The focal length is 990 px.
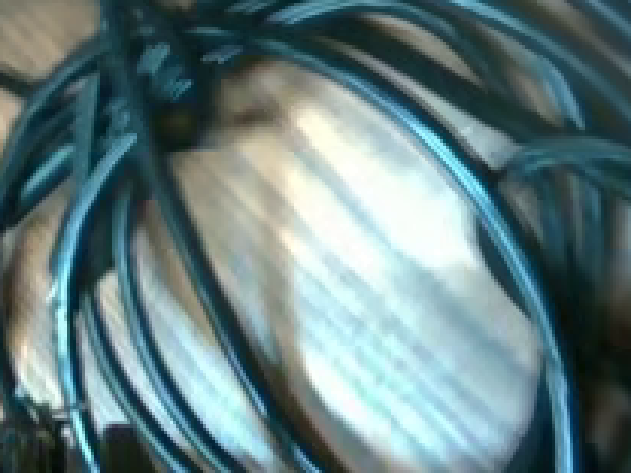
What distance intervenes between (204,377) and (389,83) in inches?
2.64

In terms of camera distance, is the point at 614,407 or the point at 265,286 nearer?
the point at 614,407

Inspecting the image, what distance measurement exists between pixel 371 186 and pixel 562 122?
32 mm

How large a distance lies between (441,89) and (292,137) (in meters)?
0.03

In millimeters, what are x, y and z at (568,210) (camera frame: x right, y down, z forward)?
(35, -4, 152)

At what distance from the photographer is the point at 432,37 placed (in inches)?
6.31

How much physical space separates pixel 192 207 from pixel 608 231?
0.234ft

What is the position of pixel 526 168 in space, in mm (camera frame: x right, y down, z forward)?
(29, -10, 151)

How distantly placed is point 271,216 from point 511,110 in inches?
1.84

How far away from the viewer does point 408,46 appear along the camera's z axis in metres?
0.16

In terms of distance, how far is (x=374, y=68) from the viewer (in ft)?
0.53

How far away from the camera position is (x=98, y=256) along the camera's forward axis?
19.1 centimetres

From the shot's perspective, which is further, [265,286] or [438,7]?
[265,286]

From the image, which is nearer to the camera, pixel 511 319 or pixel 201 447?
pixel 511 319

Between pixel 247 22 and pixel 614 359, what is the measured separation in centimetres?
7.6

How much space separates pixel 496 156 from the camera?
158 millimetres

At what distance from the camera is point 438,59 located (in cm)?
16.0

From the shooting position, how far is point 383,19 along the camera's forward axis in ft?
0.53

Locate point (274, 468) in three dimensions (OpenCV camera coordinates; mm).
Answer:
(-8, 41, 185)

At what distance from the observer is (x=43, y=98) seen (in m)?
0.19

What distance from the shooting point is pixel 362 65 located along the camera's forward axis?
0.16 metres
